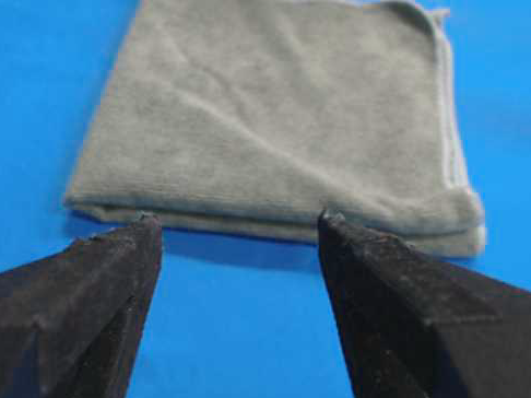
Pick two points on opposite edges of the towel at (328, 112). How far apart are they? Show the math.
True size ≈ 22.5 cm
Edge pixels: (105, 89), (455, 126)
Size in the image = √((455 - 105)² + (126 - 89)²) = 352 px
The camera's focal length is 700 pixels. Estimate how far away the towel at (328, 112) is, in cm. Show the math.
Distance from the camera = focal length · true size / size in the image = 700 · 22.5 / 352 = 44.7 cm
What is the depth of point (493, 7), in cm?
57.2
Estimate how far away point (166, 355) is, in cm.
32.9
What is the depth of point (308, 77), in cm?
47.1
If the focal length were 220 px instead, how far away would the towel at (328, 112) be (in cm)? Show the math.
Distance from the camera = focal length · true size / size in the image = 220 · 22.5 / 352 = 14.1 cm
